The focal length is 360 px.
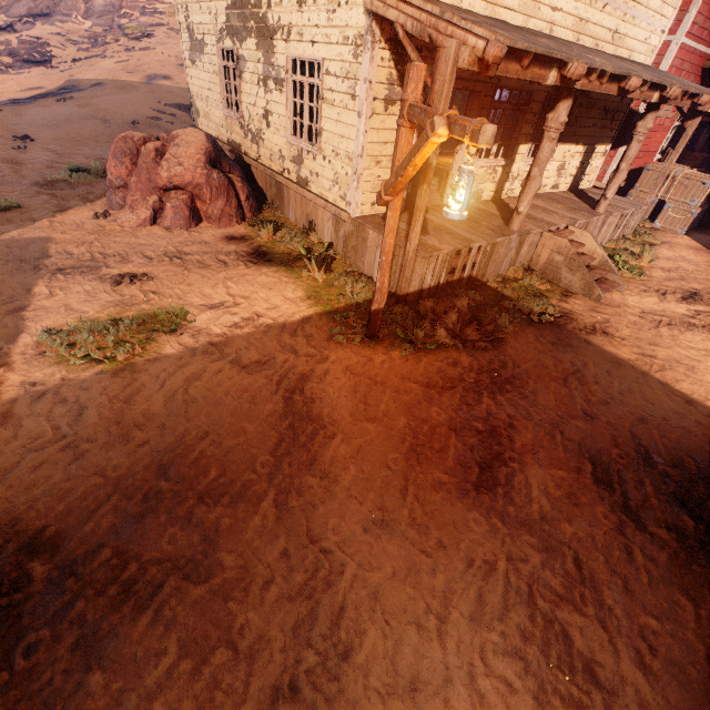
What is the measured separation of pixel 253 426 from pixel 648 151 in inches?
700

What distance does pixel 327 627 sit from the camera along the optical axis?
268 cm

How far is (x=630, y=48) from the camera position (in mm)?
9188

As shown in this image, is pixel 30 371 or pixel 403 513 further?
pixel 30 371

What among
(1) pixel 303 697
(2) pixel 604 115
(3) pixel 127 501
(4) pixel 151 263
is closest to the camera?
(1) pixel 303 697

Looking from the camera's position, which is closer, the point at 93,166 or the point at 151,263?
the point at 151,263

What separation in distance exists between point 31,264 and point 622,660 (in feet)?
30.8

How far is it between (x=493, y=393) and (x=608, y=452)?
148cm

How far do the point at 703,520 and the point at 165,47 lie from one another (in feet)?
96.3

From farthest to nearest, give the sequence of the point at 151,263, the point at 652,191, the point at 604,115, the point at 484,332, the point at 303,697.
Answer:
the point at 652,191 → the point at 604,115 → the point at 151,263 → the point at 484,332 → the point at 303,697

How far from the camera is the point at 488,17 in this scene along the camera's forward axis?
20.4 feet

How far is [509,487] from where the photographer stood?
3.81 m

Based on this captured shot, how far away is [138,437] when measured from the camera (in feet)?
12.3

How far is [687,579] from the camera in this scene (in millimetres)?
3264

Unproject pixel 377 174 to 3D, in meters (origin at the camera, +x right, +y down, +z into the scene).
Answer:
(0.44, -3.47, 6.84)

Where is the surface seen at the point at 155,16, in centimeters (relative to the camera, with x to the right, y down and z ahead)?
(-1246, -2121, 2222)

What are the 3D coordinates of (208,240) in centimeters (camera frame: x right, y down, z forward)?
(-325, -254, 786)

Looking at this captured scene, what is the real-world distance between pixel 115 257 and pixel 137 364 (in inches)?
133

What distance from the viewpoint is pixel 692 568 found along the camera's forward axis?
3.35m

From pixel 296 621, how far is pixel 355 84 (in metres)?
7.32

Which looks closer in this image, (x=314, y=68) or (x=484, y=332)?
(x=484, y=332)

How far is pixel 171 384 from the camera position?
4.41 metres

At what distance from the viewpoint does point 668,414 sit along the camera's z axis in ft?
16.4
